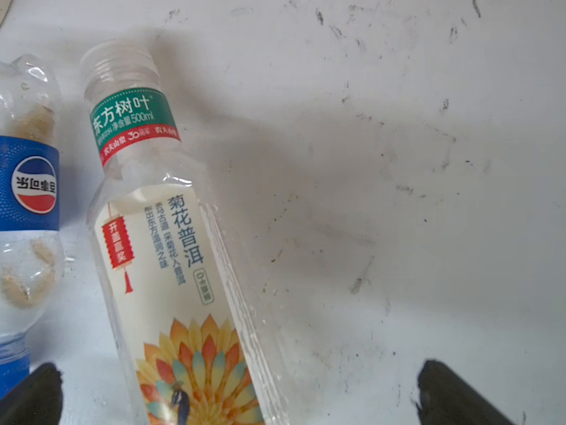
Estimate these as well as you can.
Query: Will the fingertips go beyond the peacock label at [175, 257] if the gripper is pushed forward 10 cm? (yes/no)
Result: yes
Query: To back off from the peacock label at [175, 257], should the gripper slide right or left?
Result: right
